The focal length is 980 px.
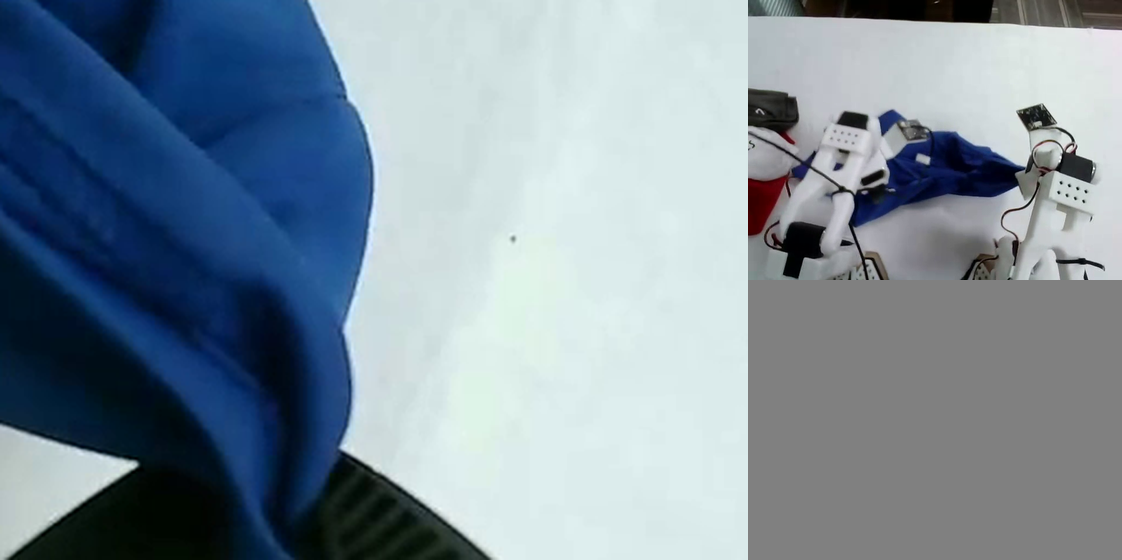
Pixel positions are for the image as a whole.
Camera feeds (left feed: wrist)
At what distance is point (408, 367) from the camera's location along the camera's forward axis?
0.200m

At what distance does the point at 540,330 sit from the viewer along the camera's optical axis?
0.659 feet

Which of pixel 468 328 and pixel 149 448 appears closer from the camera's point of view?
pixel 149 448

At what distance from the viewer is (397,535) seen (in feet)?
0.369

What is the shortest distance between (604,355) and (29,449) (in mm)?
119

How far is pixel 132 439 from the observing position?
0.122 m

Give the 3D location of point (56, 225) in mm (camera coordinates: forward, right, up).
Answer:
(119, -39, 7)

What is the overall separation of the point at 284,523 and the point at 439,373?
83 millimetres

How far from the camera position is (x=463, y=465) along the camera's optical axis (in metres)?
0.206

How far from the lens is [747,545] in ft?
0.718

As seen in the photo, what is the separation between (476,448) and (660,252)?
5.4 cm

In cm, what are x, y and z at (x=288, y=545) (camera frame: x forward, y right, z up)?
(12.2, -1.1, -3.3)

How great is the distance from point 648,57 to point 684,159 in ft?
0.069

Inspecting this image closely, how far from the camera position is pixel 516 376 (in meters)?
0.203

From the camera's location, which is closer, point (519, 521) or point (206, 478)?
point (206, 478)

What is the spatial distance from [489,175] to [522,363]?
0.129ft

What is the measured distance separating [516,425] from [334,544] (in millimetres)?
100

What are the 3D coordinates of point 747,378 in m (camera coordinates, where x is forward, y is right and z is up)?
(0.209, 0.077, -0.020)

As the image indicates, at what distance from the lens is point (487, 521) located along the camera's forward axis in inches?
8.28

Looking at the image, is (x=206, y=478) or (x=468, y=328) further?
(x=468, y=328)

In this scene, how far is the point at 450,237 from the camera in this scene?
194 mm
